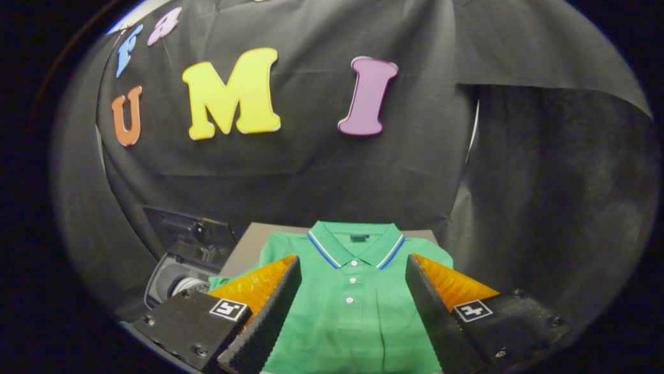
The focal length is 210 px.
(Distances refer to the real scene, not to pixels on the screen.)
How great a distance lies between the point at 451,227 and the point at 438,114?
1.595 ft

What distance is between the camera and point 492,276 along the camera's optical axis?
1.466 feet

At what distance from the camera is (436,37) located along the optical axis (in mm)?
417

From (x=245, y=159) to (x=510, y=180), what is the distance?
32.56 inches

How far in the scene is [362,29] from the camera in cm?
43.5

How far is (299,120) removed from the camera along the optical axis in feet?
1.978

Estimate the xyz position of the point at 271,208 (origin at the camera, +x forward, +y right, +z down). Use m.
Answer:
(0.773, -0.235, 0.096)

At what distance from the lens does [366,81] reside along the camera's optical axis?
1.756 feet

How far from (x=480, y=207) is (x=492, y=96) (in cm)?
40.8

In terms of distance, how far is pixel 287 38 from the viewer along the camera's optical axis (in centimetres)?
44.6

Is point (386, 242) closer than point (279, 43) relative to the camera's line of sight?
Yes

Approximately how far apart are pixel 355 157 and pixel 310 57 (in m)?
0.400

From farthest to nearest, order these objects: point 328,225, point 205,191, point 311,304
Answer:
point 205,191
point 328,225
point 311,304

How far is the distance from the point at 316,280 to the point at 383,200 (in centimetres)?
53.4

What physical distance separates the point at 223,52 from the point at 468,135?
0.863 m

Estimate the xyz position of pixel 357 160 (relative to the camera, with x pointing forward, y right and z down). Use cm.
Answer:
(67.4, 8.3, -10.0)

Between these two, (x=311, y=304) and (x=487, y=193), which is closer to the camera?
(x=311, y=304)

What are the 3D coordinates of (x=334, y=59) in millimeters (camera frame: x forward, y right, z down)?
(496, -5, -428)

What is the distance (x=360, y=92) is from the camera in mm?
557

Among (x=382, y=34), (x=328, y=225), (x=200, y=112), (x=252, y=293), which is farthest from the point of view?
(x=200, y=112)

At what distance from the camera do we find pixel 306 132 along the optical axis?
0.624 meters

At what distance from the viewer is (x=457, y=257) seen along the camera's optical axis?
673 mm
